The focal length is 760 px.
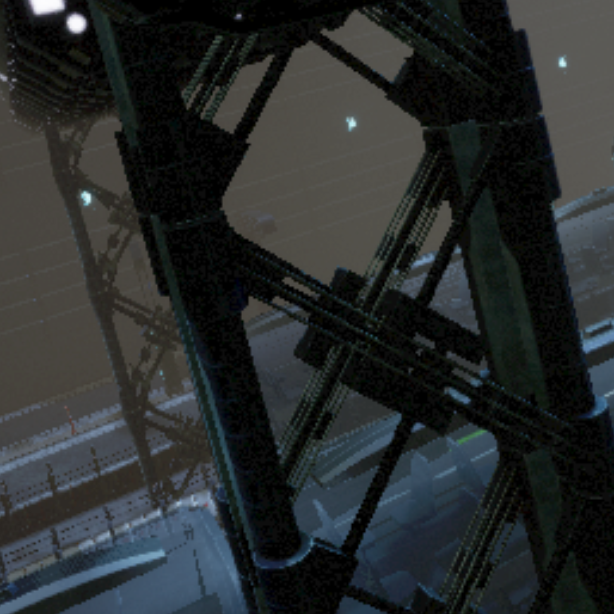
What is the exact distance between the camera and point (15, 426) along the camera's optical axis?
96.6 feet

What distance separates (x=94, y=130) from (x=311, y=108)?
945 cm

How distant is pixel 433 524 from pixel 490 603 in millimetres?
2074

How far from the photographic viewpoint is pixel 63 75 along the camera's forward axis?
24.8ft

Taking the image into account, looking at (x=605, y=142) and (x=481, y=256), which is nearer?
(x=481, y=256)

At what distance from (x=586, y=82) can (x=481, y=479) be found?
3242 cm

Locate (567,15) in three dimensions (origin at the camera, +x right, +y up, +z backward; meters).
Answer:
(13.24, 14.89, -36.80)

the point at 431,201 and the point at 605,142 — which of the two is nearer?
the point at 431,201

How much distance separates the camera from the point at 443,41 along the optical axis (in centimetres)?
528

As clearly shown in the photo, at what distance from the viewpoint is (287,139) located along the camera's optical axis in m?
33.0

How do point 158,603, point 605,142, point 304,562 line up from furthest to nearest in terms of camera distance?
point 605,142, point 158,603, point 304,562

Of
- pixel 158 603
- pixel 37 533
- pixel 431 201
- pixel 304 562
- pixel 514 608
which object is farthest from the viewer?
pixel 37 533

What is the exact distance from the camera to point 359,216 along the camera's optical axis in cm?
3478

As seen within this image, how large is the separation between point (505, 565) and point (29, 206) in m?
25.0

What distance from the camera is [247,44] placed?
19.5 feet

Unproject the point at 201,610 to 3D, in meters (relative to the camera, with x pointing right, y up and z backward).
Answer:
(-2.19, -6.03, -17.36)

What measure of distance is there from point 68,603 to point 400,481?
918 cm

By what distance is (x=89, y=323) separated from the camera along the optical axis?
103ft

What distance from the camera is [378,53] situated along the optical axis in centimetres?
3359

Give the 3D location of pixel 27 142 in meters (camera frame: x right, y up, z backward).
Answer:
(-10.94, 6.57, -29.09)

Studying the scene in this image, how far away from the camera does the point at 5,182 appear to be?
29138 mm

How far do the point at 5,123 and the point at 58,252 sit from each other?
5439mm
